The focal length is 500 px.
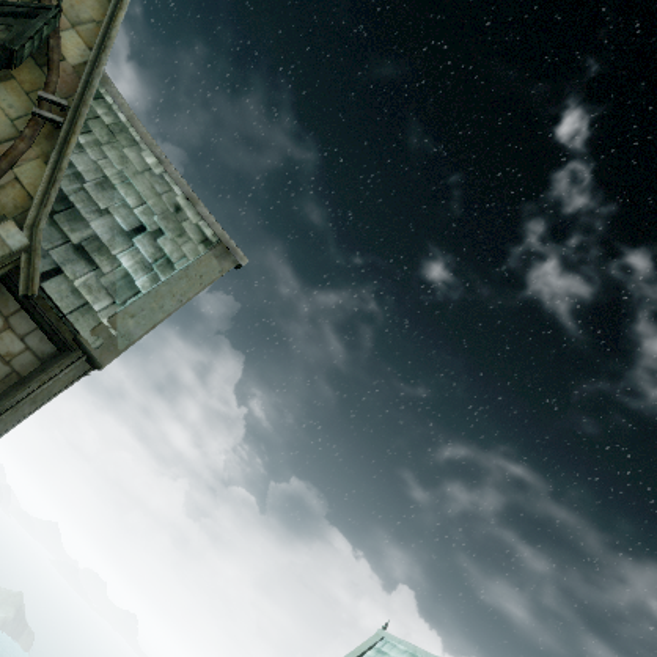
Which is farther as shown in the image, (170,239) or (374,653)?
(374,653)

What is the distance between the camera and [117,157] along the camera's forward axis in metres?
11.7

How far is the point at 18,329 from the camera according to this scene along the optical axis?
8860 millimetres

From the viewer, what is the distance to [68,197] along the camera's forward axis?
10292 millimetres

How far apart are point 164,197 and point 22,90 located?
152 inches

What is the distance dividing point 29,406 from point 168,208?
594 cm

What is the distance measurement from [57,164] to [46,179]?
379 millimetres

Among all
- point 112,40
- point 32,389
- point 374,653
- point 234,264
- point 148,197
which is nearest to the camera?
point 32,389

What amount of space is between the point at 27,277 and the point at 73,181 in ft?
9.70

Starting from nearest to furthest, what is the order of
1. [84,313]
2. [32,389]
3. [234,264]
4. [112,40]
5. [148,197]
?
1. [32,389]
2. [84,313]
3. [112,40]
4. [148,197]
5. [234,264]

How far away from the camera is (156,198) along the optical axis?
12255mm

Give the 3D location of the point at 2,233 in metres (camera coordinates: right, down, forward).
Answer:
(-5.78, -1.71, 8.44)

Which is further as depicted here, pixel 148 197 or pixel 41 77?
pixel 148 197

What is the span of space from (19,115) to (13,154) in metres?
0.94

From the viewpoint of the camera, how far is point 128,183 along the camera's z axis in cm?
1172

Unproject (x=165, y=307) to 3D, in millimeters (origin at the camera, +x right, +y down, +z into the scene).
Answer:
(-3757, -535, 11191)

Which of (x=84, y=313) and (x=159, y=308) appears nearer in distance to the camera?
(x=84, y=313)

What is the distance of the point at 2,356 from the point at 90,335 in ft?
4.85

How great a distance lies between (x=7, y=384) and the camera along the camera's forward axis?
8.63 meters

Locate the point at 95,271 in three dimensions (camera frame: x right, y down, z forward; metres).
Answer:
(-4.91, -1.24, 10.14)

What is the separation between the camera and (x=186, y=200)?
13.1 meters

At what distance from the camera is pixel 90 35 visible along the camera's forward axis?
33.6 ft

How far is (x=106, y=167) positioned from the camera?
11367 mm
